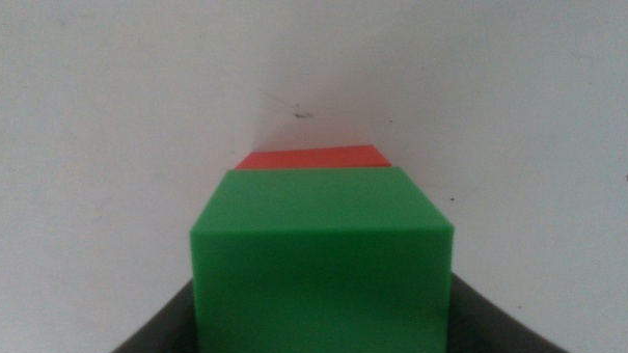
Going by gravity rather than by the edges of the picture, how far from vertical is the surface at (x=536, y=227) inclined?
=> 90°.
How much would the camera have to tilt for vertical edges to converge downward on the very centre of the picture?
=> 10°.
